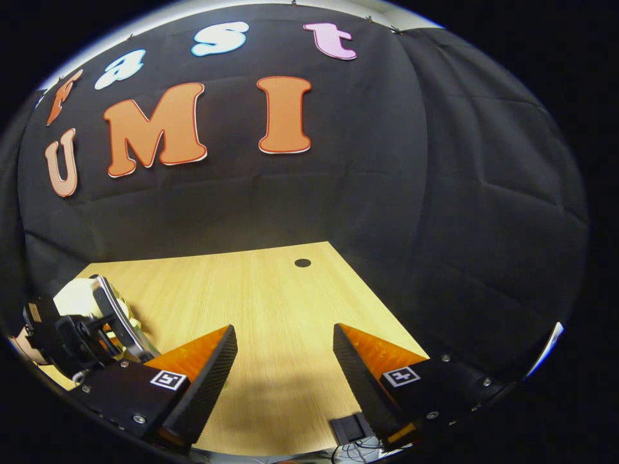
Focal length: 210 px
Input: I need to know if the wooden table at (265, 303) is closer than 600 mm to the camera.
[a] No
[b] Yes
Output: b
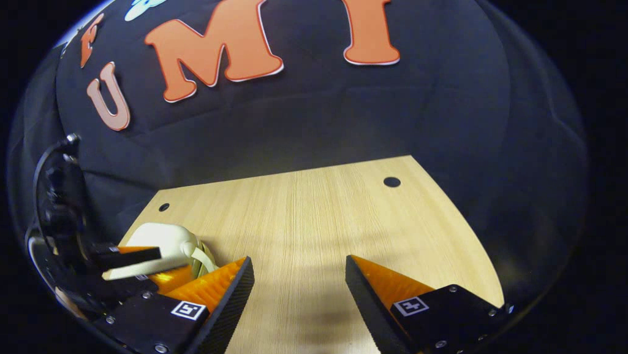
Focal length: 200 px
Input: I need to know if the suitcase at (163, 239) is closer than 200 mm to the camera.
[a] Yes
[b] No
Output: b
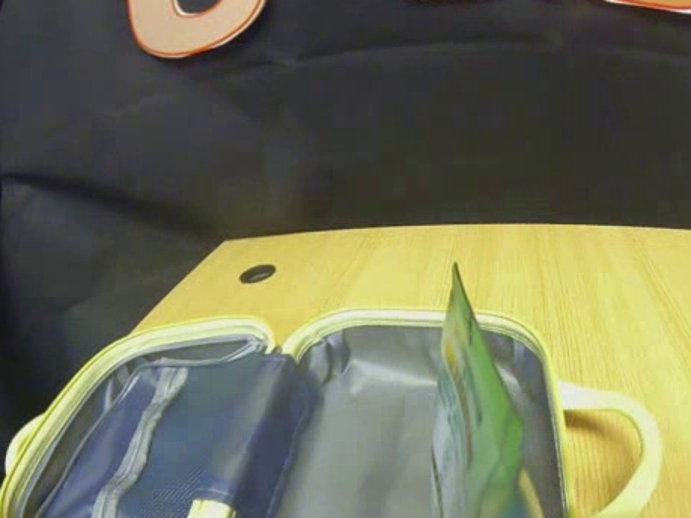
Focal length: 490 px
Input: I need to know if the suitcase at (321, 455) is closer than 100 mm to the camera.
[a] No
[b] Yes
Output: a
